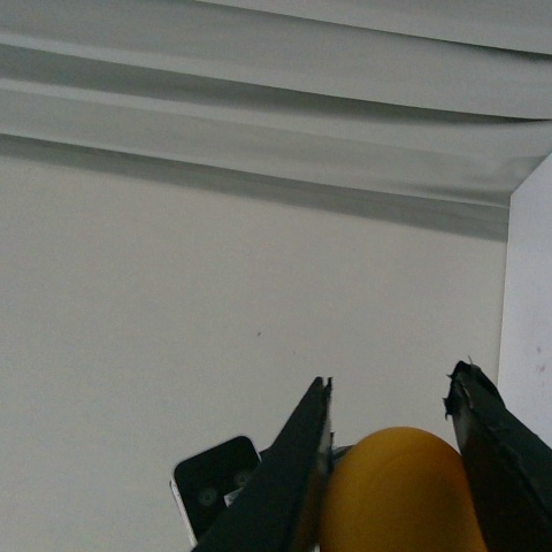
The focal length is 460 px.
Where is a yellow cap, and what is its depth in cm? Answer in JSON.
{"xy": [401, 493], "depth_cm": 8.3}
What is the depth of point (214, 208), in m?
0.850
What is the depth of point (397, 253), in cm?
83.9
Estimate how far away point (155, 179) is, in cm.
85.8
